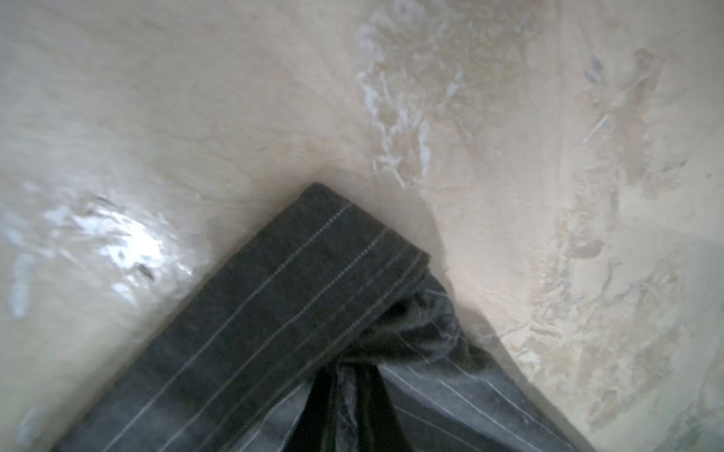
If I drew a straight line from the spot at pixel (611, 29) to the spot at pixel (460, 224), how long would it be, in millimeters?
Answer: 78
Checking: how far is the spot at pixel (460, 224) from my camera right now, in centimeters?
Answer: 9.6
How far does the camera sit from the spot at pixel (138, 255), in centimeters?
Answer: 7.1
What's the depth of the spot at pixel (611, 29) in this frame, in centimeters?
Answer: 8.6
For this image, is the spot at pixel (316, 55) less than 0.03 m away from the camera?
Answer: no
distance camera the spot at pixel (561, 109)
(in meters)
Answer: 0.091
